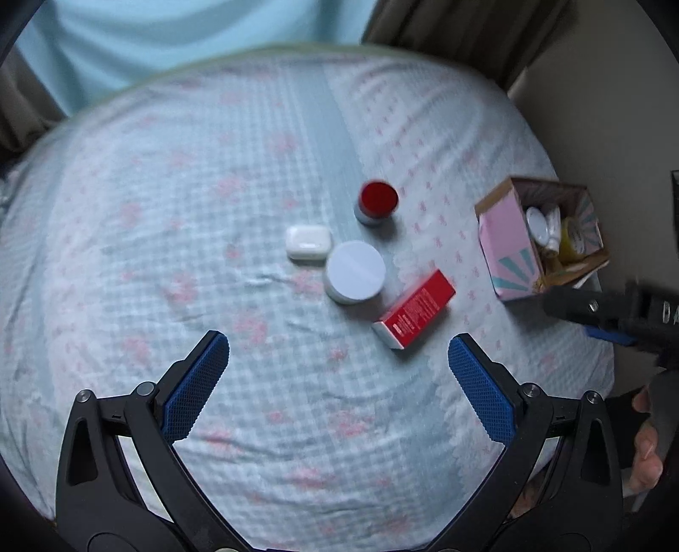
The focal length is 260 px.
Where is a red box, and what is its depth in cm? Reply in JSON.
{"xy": [415, 308], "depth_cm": 29.4}
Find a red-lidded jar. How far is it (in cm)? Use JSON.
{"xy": [377, 201], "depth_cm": 32.9}
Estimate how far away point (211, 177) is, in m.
0.336
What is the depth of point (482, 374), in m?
0.078
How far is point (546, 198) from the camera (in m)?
0.381
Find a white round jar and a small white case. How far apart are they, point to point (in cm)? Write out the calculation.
White round jar: pixel (355, 272), depth ≈ 29.4 cm
Small white case: pixel (308, 241), depth ≈ 31.9 cm
Offset across the image ≈ 6.7 cm
Depth offset = 31.9 − 29.4 = 2.5 cm
Distance = √(offset across the image² + depth offset²) = √(6.7² + 2.5²) = 7.2 cm
